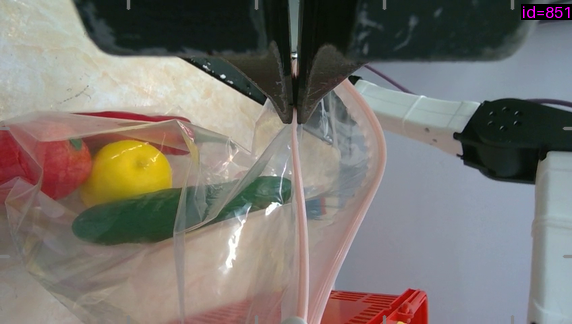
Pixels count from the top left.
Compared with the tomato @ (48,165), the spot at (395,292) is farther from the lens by 49 centimeters.
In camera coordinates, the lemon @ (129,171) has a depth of 25 centimeters.
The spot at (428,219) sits 70 centimeters from the camera.
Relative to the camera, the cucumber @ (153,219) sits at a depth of 22 centimeters.
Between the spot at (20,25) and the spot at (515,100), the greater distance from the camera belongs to the spot at (515,100).
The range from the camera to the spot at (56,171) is 22 centimeters.
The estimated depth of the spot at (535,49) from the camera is 66 centimeters.
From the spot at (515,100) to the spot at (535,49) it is 49 centimeters.
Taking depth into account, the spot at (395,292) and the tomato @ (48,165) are 73 centimeters apart.
